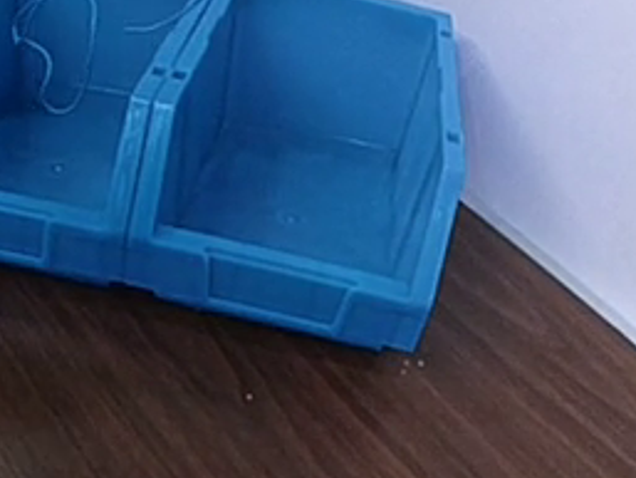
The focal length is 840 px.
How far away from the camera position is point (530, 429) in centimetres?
43.0

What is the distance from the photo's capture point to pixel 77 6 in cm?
56.6

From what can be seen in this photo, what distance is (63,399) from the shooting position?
38.1 centimetres

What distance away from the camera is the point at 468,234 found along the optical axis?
559mm

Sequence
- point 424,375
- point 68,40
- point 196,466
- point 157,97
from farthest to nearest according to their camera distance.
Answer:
1. point 68,40
2. point 424,375
3. point 157,97
4. point 196,466

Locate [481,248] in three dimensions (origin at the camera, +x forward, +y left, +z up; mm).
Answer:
(549, -108, -5)

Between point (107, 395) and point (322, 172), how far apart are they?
24.3cm

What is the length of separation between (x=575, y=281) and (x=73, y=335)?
341mm

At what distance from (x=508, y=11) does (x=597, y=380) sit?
249mm

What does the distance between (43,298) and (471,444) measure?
0.24m

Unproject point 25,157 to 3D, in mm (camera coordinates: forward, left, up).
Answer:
(522, 188, 56)

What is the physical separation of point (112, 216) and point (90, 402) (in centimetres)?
9.0

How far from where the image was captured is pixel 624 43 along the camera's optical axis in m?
0.49

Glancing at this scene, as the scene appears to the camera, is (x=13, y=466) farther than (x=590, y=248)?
No

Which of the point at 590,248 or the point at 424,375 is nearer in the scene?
the point at 424,375

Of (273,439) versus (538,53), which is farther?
(538,53)

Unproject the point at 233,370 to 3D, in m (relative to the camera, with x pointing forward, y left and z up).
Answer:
(0.419, 0.042, -0.066)

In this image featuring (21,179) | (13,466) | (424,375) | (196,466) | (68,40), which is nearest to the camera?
(13,466)

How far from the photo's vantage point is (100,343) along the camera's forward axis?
415 mm

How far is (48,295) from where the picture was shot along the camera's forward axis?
433mm

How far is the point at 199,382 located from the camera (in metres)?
0.41

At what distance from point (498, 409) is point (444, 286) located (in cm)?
9.6

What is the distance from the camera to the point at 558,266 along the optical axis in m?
0.58
